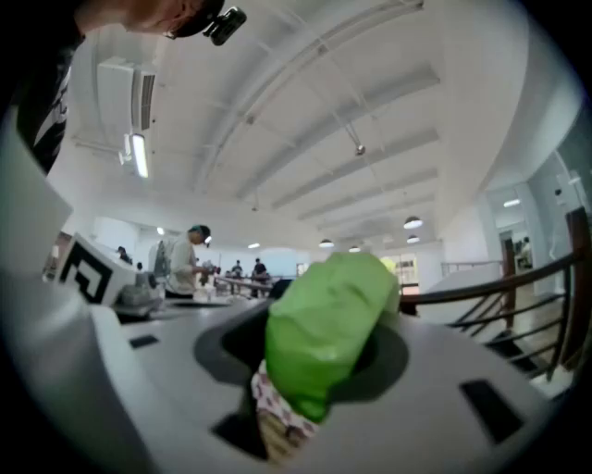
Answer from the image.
Prompt: Which one is more in the foreground, point (305, 120) or point (305, 157)?
Response: Point (305, 120).

Prompt: From the camera's point of view, is point (227, 211) more than 10 m away? Return a boolean.
Response: False

Prompt: Pick the farther one: point (239, 115) or point (232, 182).
Response: Point (232, 182).

